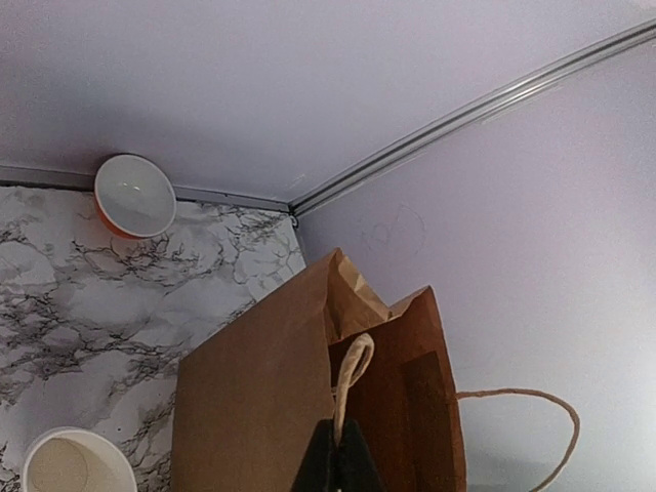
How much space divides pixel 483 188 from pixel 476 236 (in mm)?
94

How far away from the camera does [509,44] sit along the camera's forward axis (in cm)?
43.3

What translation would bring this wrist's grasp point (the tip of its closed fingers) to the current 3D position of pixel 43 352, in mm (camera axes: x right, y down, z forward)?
(-301, 49, 167)

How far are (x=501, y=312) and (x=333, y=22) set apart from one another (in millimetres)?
555

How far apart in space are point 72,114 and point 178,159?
7.29 inches

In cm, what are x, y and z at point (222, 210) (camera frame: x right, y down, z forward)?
(-19.4, -7.3, 58.1)

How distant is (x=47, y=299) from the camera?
285mm

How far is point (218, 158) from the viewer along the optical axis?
0.499 metres

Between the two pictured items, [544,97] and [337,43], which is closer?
[337,43]

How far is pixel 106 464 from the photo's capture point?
20.3 centimetres

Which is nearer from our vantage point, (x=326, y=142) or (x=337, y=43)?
(x=337, y=43)

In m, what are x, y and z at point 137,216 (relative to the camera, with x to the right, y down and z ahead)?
(-0.261, -0.048, 0.408)

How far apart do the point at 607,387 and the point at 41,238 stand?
91.4cm

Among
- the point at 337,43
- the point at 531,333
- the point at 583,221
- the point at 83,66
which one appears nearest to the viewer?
the point at 83,66

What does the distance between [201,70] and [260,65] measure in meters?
0.069

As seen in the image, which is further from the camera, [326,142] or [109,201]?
[326,142]

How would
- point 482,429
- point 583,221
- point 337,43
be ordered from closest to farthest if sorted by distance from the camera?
point 337,43, point 583,221, point 482,429

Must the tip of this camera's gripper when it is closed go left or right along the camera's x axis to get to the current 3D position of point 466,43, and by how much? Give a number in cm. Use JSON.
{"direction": "right", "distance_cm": 19.1}

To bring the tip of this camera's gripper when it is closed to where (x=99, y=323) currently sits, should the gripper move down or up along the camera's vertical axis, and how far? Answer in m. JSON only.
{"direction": "down", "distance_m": 0.028}

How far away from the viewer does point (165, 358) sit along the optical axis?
38.6 cm

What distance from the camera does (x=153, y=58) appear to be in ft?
0.905

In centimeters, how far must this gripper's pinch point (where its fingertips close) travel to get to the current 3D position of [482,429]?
67.0

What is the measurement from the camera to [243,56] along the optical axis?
12.90 inches

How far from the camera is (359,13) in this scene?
31.9cm

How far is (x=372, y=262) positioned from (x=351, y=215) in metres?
0.114

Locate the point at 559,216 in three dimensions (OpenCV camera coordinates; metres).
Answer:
(0.411, -0.066, 0.540)

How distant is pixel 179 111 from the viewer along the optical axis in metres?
0.366
